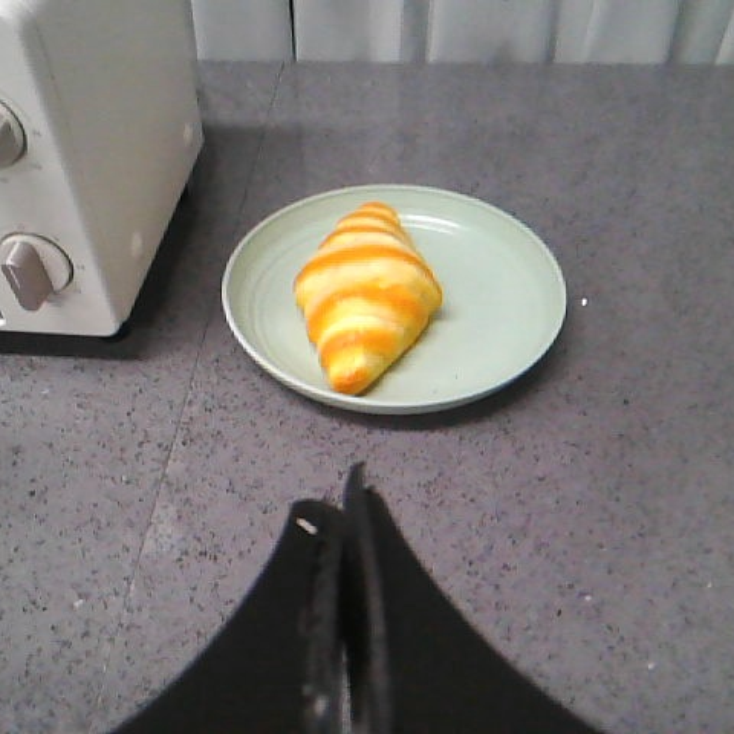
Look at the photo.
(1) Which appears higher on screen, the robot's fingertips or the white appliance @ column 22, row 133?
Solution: the white appliance @ column 22, row 133
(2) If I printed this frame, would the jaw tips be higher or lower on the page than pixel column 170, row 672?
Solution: higher
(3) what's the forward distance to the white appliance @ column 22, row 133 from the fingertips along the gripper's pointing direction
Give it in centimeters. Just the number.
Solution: 23.3
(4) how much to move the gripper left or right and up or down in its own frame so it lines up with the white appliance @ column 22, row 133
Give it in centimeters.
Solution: 13.3 left, then 4.4 up
